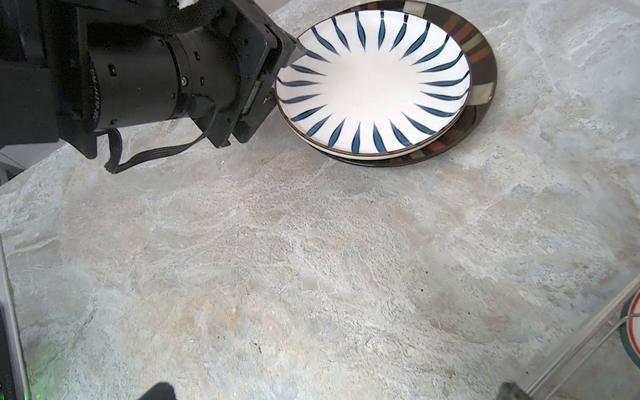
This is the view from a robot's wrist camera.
How much farther the spot at pixel (477,26) is than the spot at pixel (194,324) from the camera: 107 mm.
The spot at pixel (338,64) sits 378 mm from the camera.
Between the spot at pixel (8,182) and the spot at pixel (490,257), the one more in the foreground is the spot at pixel (490,257).
The spot at pixel (310,299) is at a depth of 284 mm.
The camera sees the spot at pixel (625,60) at a depth of 341 mm.
The 3D distance between the spot at pixel (194,324) and the spot at pixel (338,64) comes to 294 mm.
A string stretched from the spot at pixel (490,257) to the spot at pixel (477,26) would measure 275 mm.
